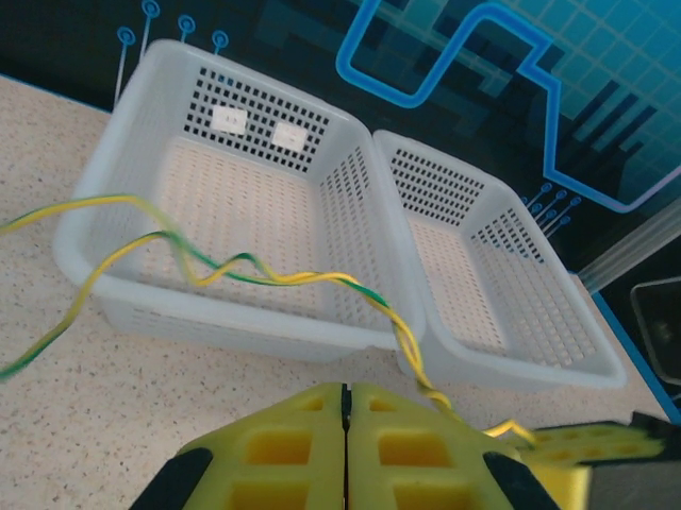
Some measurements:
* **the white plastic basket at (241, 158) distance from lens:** 528 mm
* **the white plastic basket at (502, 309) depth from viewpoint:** 568 mm
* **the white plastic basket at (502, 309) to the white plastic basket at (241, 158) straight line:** 404 mm
